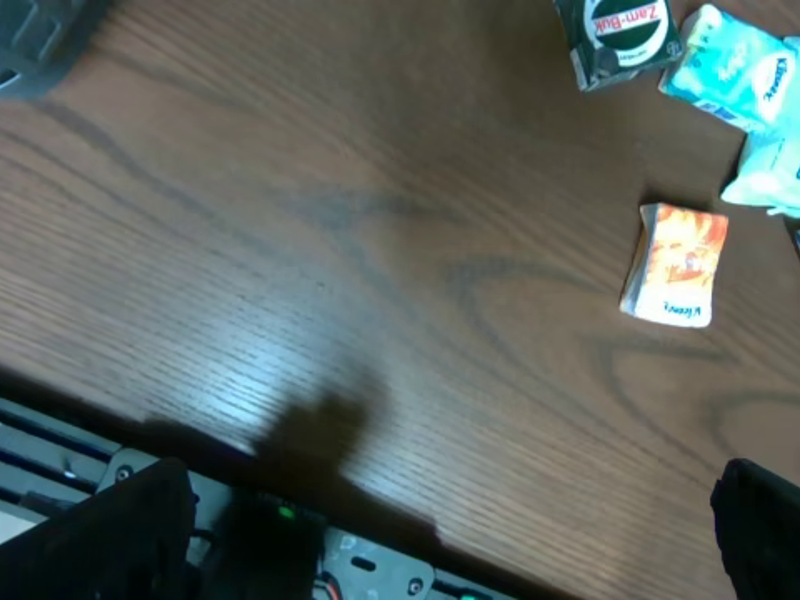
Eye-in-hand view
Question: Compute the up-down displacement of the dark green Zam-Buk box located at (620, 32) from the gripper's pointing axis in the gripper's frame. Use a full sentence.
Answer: The vertical component of the dark green Zam-Buk box's offset from the gripper axis, in the wrist image, is 0.075 meters up.

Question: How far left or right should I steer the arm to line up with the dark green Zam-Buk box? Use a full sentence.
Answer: Compared with the fingertips, the dark green Zam-Buk box sits off to the side by 0.105 meters right.

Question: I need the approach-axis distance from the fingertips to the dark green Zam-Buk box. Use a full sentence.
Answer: Projected onto the approach axis, the distance from the fingertips to the dark green Zam-Buk box comes to 0.296 meters.

